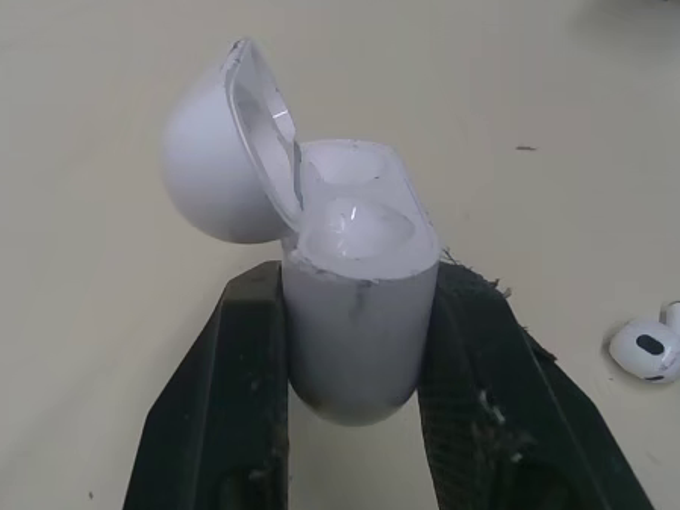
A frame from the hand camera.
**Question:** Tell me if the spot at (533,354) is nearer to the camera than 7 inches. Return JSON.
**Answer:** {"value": true}

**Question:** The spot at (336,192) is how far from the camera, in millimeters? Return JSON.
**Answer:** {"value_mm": 83}

